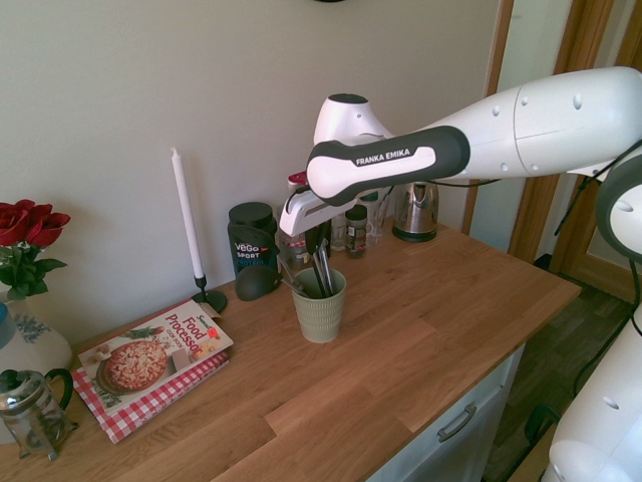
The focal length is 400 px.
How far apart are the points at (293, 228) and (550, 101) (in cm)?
45.5
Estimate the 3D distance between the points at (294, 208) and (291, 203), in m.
0.012
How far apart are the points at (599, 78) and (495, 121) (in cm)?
10.1
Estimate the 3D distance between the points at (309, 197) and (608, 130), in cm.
46.3
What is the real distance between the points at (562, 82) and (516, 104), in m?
0.046
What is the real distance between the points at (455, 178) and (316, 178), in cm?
20.1
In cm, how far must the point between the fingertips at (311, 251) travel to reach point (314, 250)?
1.9
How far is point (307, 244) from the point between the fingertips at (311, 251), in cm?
2.6
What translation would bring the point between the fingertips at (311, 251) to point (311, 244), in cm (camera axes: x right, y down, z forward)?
0.1, -1.6, -3.1
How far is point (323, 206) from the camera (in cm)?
78.1
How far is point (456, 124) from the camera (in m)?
0.473
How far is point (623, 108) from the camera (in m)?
0.377
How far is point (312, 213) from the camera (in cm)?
76.1
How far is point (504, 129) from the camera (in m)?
0.448
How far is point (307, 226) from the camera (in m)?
0.774
